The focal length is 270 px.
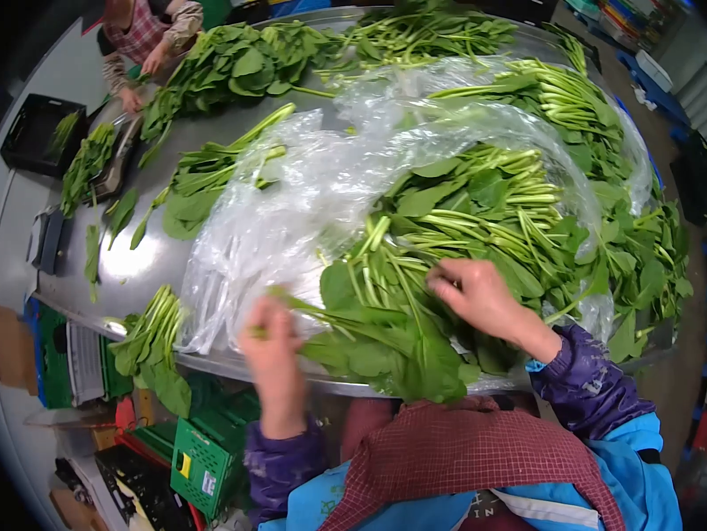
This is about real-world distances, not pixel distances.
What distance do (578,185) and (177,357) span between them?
32.21 inches

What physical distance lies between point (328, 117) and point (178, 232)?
42.8 cm

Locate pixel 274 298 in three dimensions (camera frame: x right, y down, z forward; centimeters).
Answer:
(-7.7, 3.2, 25.6)

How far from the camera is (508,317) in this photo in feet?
0.80

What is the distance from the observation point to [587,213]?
34.5 cm

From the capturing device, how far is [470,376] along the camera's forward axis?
0.37 m

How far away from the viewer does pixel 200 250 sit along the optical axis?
446 mm

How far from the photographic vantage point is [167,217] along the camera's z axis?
48.2 cm

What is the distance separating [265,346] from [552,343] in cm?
29.4

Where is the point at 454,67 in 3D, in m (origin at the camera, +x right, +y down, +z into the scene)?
(0.243, -0.502, 0.519)

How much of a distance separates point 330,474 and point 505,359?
0.30m

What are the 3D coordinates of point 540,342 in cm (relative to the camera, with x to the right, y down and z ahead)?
(19.1, 7.9, 22.6)

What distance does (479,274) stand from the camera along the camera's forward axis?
26.0 cm

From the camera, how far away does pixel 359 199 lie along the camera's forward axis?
412 millimetres

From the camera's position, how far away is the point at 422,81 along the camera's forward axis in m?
0.52

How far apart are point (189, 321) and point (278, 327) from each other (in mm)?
313

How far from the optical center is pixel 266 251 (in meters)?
0.42
